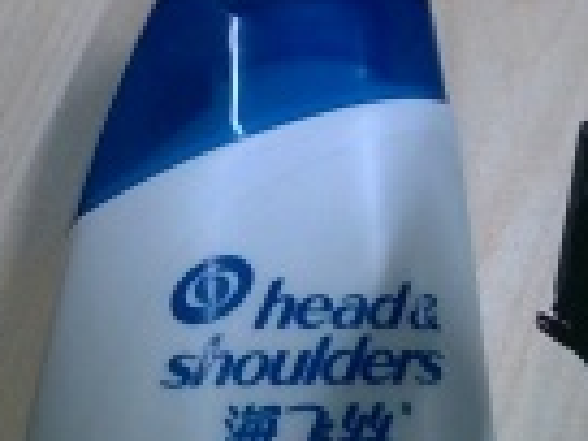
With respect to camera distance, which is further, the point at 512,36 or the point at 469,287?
the point at 512,36

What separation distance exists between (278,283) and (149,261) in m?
0.016

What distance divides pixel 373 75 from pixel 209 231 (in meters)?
0.031

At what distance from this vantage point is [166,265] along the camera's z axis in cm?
11.2

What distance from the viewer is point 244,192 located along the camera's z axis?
0.115 meters

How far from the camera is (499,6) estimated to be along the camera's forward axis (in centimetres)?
17.5

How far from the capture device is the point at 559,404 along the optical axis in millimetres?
158

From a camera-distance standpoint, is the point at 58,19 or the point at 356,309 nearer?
the point at 356,309

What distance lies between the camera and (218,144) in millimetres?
117

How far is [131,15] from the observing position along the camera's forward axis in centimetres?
15.6

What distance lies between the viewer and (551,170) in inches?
6.63

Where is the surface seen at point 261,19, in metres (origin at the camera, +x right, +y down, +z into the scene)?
(-0.004, -0.027, 0.124)

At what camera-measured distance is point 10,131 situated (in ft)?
0.479

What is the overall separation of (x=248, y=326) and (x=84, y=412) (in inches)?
0.85

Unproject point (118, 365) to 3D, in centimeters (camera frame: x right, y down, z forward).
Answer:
(-2.1, 1.7, 11.0)

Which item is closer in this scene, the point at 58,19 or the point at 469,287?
the point at 469,287

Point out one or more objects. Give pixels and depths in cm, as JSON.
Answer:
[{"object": "bottle", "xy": [274, 252], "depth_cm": 11.4}]

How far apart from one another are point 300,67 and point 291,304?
0.103ft
